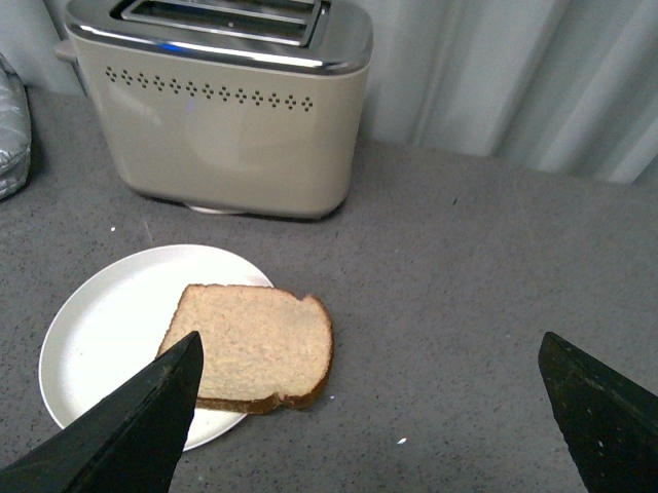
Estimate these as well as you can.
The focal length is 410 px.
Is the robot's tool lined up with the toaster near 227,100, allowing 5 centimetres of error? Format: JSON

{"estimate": false}

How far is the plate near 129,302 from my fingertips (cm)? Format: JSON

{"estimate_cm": 31.9}

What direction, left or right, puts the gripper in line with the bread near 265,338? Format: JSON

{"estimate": "left"}

